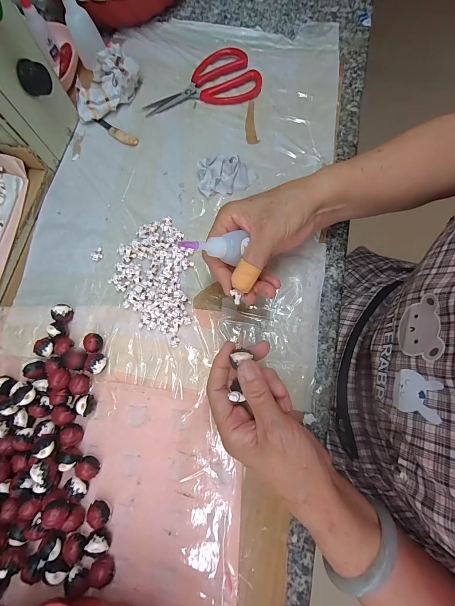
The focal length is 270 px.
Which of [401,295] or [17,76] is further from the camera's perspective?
[17,76]

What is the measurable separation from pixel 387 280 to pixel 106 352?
0.368m

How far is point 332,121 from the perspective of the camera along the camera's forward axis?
0.368m

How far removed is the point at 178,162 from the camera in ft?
1.172

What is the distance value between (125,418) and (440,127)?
0.434m

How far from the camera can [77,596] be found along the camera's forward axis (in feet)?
0.744

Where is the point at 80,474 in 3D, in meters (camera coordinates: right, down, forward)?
(-0.134, 0.156, 0.247)

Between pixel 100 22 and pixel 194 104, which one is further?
pixel 100 22

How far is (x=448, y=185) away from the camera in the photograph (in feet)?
0.940

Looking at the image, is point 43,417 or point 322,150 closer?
point 43,417

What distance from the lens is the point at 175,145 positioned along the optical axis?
366 mm

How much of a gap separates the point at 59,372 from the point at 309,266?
0.284 metres

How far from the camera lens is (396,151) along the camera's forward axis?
264 millimetres

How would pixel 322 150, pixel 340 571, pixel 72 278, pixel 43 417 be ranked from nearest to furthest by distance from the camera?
1. pixel 340 571
2. pixel 43 417
3. pixel 72 278
4. pixel 322 150

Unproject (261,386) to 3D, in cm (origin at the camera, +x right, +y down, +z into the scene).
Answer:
(2.7, 6.7, 21.5)

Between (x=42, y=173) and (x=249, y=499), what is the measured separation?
1.444 feet

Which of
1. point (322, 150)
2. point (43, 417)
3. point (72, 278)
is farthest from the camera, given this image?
point (322, 150)

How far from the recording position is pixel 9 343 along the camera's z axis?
0.302 m

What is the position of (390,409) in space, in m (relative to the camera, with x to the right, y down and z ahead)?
(0.132, 0.086, 0.219)

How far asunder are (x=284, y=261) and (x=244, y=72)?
0.953 feet

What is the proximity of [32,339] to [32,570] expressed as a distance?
206 millimetres

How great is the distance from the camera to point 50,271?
0.326 metres

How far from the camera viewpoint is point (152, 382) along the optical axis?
28.1cm
